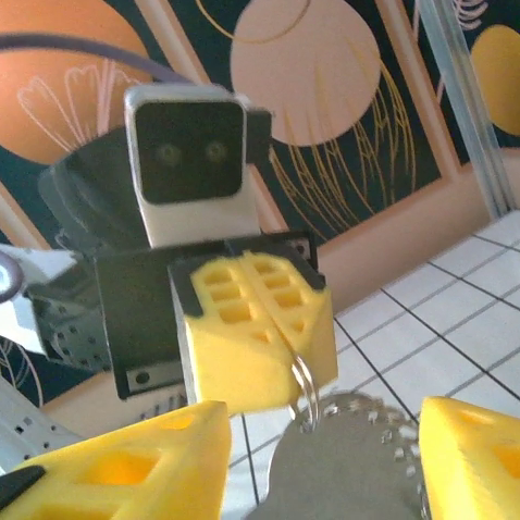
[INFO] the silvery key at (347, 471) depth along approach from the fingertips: 1cm.
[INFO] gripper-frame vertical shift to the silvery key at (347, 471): Down: 3cm.
